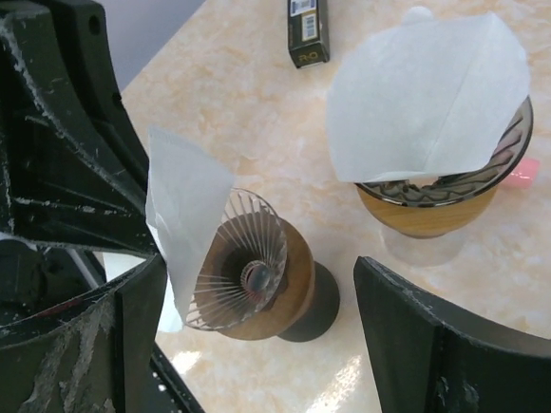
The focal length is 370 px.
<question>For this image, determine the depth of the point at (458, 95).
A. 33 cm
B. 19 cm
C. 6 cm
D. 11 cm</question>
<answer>B</answer>
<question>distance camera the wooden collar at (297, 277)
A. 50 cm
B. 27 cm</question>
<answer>B</answer>
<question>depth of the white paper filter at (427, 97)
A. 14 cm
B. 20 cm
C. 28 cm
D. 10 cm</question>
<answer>B</answer>
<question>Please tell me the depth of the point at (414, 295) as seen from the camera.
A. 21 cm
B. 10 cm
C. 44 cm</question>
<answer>B</answer>
